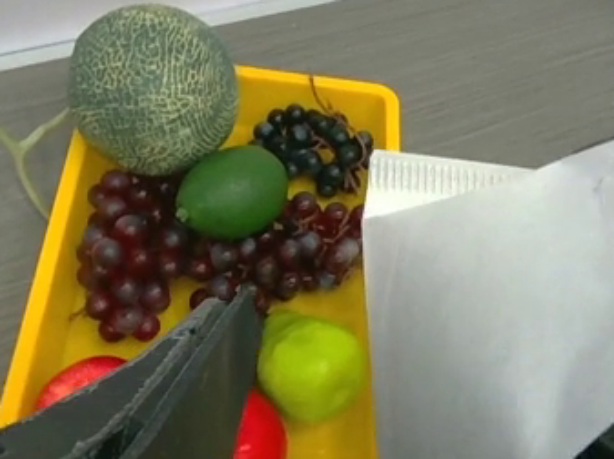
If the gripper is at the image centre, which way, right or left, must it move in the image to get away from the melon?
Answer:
Right.
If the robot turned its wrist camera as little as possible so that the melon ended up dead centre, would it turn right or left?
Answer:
Left.
